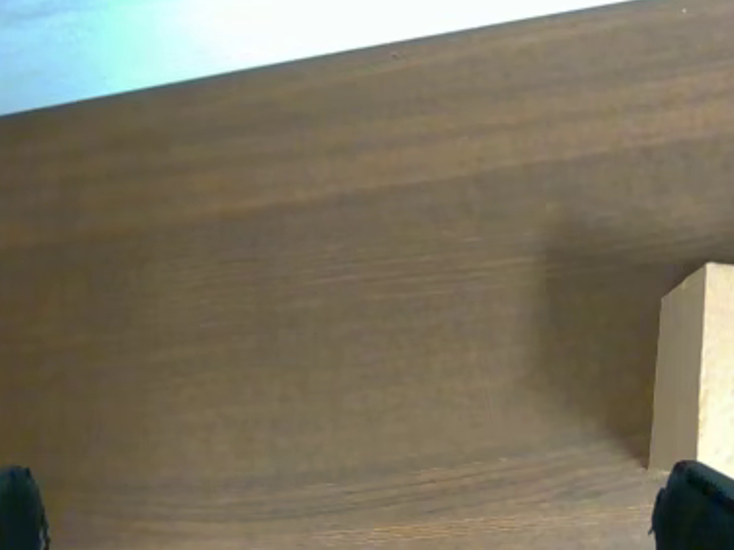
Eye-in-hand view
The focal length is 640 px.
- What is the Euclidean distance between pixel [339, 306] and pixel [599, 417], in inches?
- 8.8 inches
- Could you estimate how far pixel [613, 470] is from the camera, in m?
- 0.473 meters
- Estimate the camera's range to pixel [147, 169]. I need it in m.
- 0.608 meters
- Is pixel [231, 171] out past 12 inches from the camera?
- Yes
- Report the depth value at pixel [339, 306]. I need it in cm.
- 54.0 centimeters
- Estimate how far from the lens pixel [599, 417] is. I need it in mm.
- 485 millimeters
